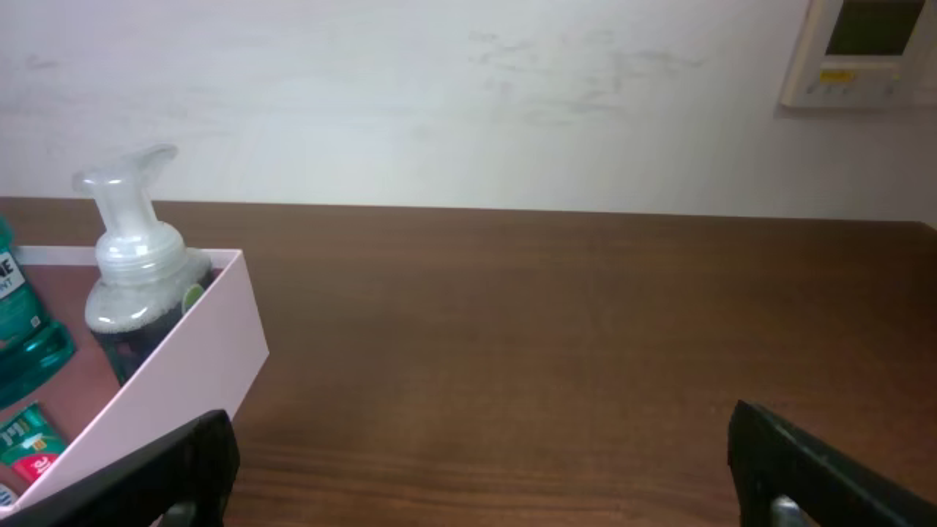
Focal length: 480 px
- My fingers vs the green toothpaste tube at (x=34, y=445): how far apart, left to right?
- 25.0 cm left
- The green toothpaste tube at (x=34, y=445): how far in front of the fingers, along the direction the hand points?
- 13.1 cm
